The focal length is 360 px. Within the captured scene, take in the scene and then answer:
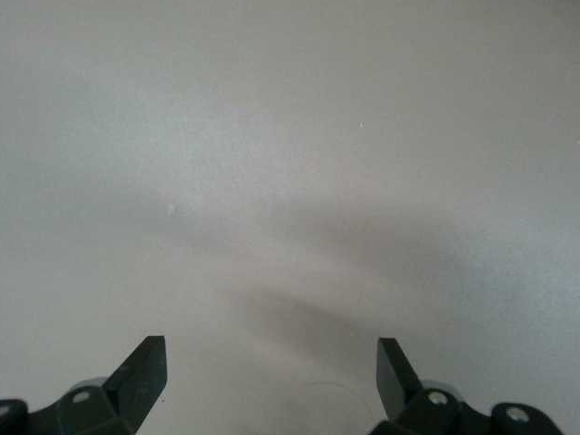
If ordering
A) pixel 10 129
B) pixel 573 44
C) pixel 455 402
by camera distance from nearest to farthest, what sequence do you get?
pixel 455 402, pixel 573 44, pixel 10 129

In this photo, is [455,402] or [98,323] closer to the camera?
[455,402]

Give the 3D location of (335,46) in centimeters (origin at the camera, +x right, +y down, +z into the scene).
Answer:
(3.6, -13.4, 28.0)

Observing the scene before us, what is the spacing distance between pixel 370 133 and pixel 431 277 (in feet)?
0.404

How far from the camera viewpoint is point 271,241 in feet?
0.953

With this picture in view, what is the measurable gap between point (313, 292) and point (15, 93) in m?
0.297

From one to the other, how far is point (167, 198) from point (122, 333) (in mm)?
122

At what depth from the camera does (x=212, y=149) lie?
0.291m

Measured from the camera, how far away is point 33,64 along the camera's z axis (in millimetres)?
299

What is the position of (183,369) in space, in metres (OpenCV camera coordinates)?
(-0.089, 0.128, 0.300)

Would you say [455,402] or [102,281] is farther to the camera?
[102,281]

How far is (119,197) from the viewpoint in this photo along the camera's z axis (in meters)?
0.298

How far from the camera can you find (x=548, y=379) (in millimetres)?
278

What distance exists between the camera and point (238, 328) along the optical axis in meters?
0.295

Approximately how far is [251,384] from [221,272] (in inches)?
3.82

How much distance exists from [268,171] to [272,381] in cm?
17.3

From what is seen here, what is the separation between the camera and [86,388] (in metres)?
0.108

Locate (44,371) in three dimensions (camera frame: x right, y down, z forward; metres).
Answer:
(-0.213, 0.134, 0.310)

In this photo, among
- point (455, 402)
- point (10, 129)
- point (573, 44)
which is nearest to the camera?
point (455, 402)

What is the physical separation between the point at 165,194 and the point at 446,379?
0.273 meters

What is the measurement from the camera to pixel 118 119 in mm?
295

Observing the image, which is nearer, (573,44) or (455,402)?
(455,402)

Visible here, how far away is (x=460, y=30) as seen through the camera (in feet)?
0.894
